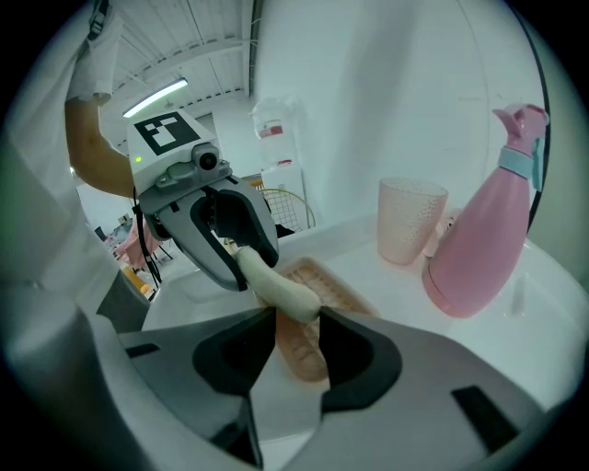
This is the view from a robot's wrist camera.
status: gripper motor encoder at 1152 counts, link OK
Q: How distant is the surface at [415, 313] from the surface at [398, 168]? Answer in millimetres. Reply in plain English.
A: Just about 340 mm.
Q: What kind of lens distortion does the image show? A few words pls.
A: Strong fisheye, dark corners
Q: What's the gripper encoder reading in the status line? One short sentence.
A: The gripper motor encoder reads 1152 counts.
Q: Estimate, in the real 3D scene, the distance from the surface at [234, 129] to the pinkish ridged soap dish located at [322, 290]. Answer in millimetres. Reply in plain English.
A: Just about 4391 mm.
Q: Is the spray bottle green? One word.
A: No
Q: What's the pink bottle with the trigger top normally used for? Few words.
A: Spraying liquid
